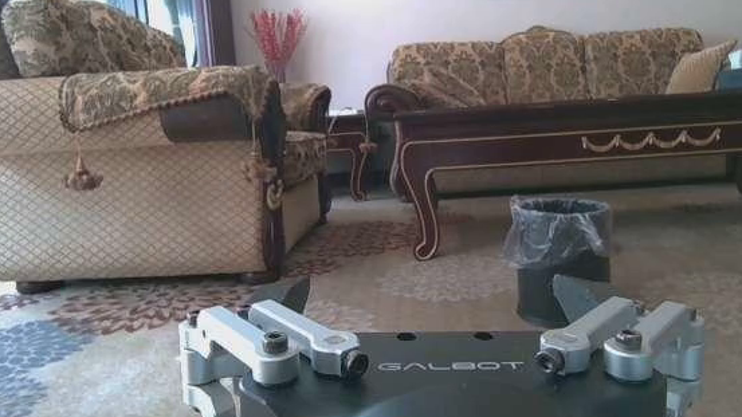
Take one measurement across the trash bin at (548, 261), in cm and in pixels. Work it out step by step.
True size ≈ 22.1 cm
Endpoints: (509, 260), (609, 265)
Size in the image = √((609 − 509)² + (265 − 260)²) = 100 px
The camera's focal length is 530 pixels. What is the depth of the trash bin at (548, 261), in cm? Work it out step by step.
Depth = focal length × true size / size in the image = 530 × 22.1 / 100 = 117.1 cm
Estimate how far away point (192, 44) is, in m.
3.499
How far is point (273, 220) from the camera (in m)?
1.659
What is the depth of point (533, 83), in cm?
348.7
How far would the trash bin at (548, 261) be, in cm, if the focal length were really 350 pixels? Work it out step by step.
Depth = focal length × true size / size in the image = 350 × 22.1 / 100 = 77.4 cm
